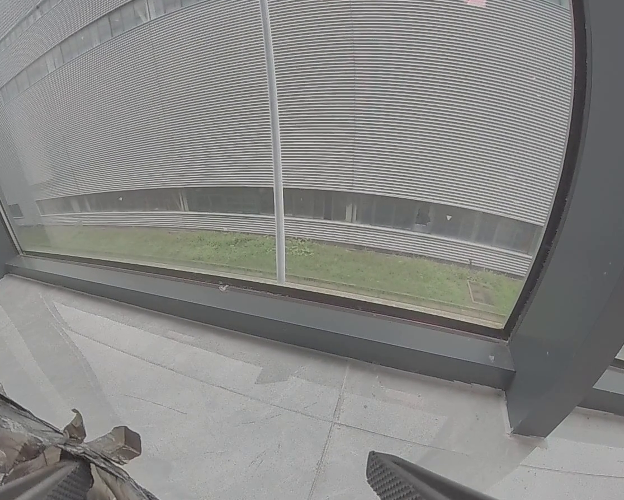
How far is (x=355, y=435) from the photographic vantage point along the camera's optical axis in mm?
328

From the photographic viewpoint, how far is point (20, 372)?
0.319 meters

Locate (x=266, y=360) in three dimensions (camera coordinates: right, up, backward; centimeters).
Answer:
(-6.7, -17.2, -42.9)

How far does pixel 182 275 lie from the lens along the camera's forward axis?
565 millimetres

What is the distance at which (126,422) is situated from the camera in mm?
304

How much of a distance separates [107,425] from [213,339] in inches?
8.97

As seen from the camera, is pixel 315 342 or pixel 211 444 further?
pixel 315 342

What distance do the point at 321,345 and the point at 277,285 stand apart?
0.140m

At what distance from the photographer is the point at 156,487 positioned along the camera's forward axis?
224mm

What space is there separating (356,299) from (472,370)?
21.9 cm

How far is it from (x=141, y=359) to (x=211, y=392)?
0.150 meters

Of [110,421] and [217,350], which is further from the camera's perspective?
[217,350]

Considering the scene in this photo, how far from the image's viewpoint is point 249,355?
1.431 feet

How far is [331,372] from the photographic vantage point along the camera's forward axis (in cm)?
42.1

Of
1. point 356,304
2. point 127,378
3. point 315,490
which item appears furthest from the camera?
point 356,304

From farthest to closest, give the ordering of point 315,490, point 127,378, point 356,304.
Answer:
1. point 356,304
2. point 127,378
3. point 315,490

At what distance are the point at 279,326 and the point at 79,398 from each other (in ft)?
1.153

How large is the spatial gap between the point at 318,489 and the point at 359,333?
23.7cm

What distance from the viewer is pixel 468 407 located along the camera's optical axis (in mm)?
380

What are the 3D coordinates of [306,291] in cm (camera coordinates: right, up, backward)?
(-0.9, -7.3, -52.4)

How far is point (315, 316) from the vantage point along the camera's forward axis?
1.561 ft

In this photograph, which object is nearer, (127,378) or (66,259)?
(127,378)

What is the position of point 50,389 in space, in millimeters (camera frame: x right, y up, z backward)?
(-421, -216, -305)
